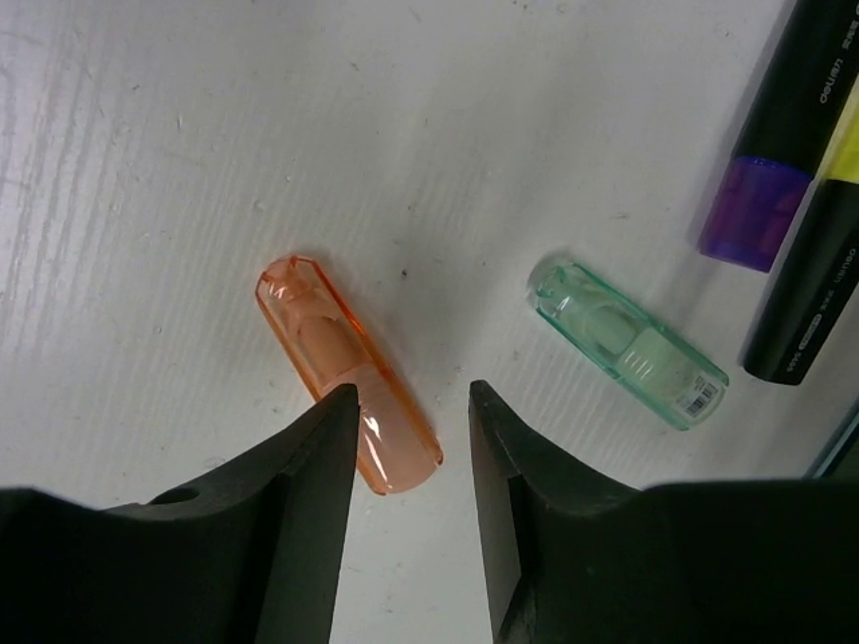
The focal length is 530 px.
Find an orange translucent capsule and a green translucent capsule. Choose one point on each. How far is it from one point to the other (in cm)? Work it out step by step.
Orange translucent capsule: at (346, 372), depth ≈ 15.6 cm
Green translucent capsule: at (628, 344), depth ≈ 17.3 cm
Offset in the image plane ≈ 9.0 cm
Depth offset = 17.3 − 15.6 = 1.7 cm
Straight-line distance = √(offset in the image plane² + depth offset²) = √(9.0² + 1.7²) = 9.2 cm
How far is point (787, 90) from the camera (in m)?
0.156
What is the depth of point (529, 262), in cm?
16.9
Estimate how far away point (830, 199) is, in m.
0.175
